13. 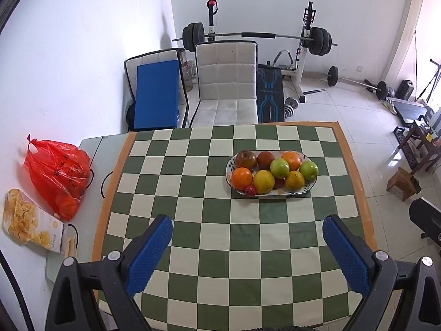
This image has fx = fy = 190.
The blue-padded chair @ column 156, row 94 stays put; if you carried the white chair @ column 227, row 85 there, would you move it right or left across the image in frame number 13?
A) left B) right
A
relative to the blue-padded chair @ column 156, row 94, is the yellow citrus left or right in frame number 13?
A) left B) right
B
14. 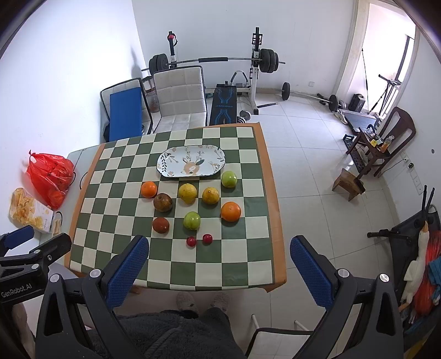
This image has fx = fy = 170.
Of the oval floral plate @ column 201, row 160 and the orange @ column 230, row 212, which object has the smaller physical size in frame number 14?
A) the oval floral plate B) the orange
B
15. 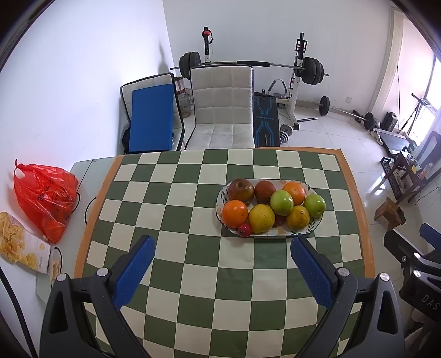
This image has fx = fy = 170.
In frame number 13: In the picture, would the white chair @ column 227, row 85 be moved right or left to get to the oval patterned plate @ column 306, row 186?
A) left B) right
B
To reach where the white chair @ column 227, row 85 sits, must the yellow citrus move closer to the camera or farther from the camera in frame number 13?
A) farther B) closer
A
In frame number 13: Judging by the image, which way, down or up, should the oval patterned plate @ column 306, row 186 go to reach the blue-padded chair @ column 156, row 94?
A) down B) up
B
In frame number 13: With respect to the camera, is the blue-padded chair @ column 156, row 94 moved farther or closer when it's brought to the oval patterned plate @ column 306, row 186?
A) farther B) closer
B
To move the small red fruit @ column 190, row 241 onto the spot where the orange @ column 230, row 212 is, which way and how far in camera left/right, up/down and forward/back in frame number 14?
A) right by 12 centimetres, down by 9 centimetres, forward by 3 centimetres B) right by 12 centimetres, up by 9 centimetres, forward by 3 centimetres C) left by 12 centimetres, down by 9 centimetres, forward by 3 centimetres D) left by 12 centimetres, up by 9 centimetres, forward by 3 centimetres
B
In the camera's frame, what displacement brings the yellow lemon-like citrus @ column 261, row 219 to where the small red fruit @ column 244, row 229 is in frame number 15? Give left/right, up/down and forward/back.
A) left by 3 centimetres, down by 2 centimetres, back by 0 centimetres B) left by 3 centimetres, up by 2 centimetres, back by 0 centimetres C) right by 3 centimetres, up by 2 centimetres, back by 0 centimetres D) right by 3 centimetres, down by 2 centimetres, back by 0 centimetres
A
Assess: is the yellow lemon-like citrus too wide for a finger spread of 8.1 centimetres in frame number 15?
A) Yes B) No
B
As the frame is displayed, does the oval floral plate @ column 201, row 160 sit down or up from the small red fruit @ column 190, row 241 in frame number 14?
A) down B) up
B
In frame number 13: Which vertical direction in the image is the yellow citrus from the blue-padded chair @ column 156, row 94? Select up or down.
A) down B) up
A
